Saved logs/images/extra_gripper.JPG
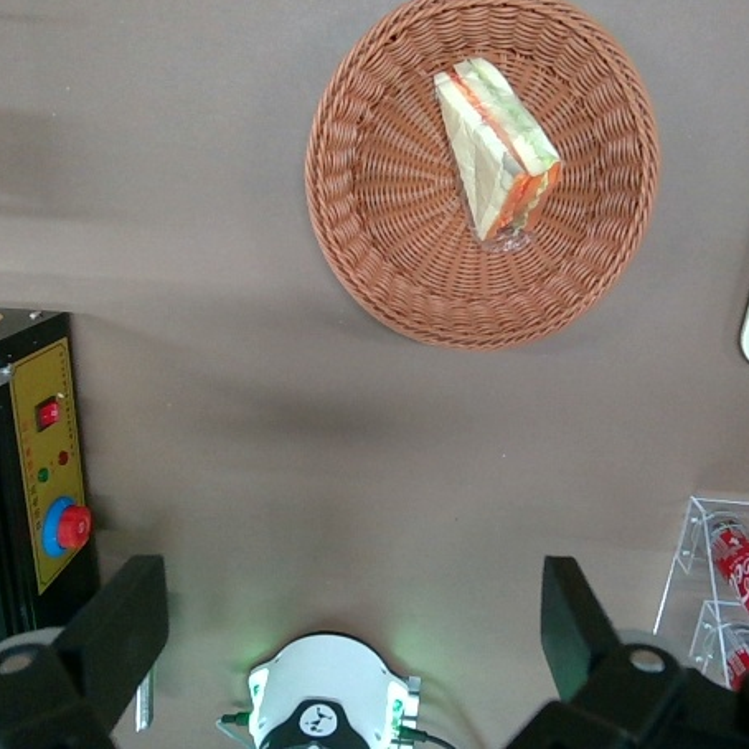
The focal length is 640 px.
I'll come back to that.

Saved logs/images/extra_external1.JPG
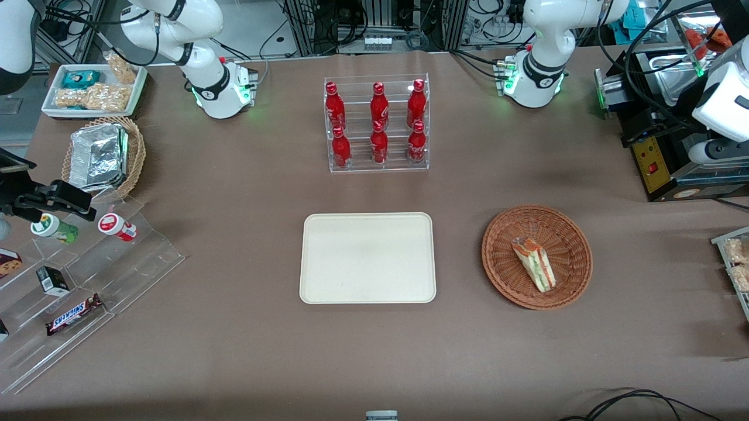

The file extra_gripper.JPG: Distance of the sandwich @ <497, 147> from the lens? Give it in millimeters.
470 mm.
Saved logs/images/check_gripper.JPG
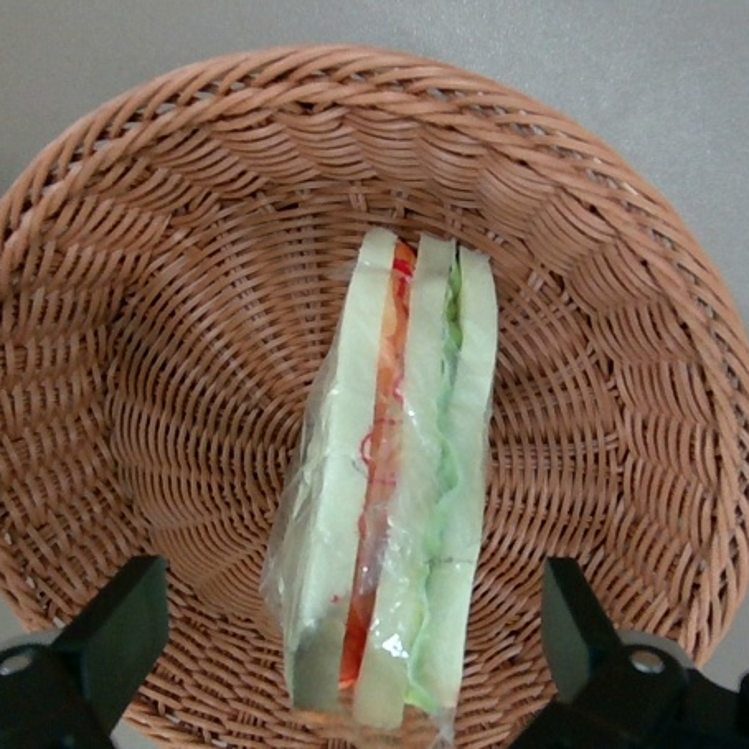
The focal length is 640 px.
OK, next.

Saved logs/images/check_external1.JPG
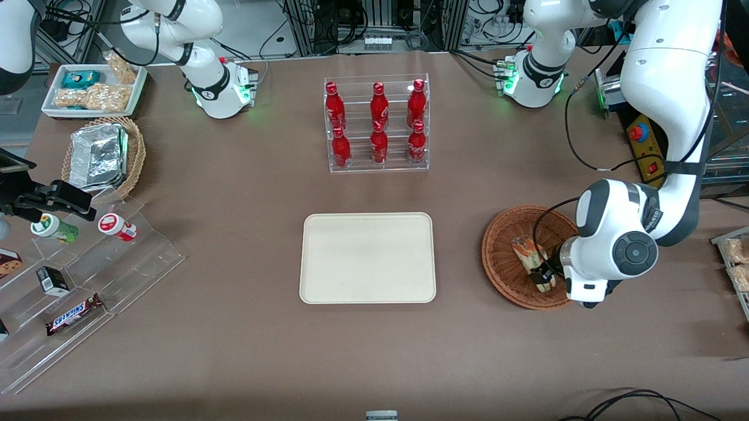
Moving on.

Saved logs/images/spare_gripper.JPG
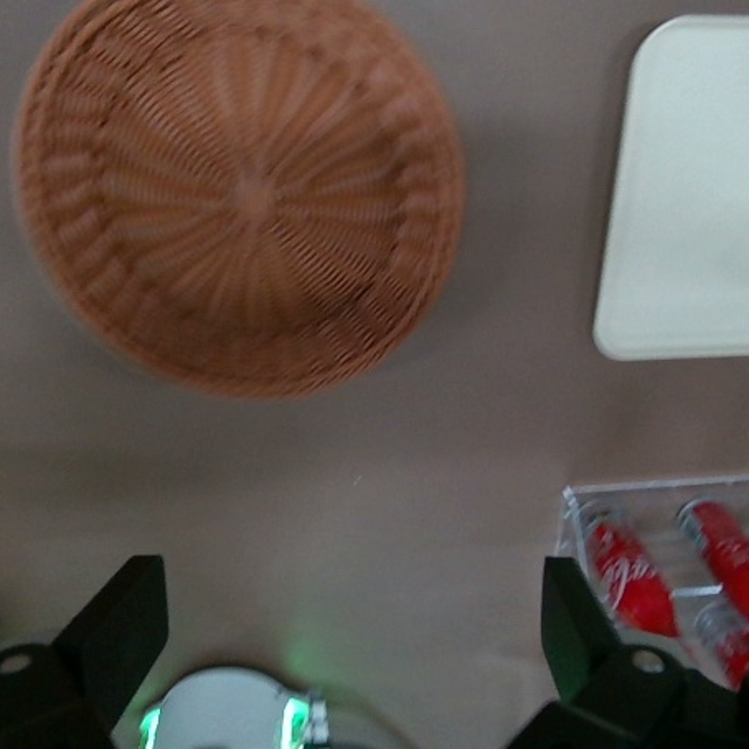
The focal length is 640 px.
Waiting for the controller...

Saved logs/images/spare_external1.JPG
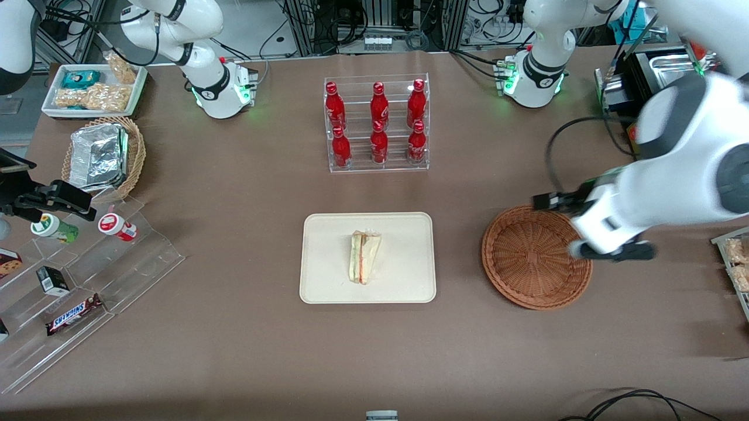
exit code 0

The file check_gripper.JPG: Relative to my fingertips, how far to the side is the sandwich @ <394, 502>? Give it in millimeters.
Right by 9 mm.
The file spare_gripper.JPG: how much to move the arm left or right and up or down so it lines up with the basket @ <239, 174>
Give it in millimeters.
Left by 107 mm and up by 136 mm.
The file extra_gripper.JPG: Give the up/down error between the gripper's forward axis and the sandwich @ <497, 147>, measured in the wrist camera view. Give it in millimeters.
Up by 156 mm.
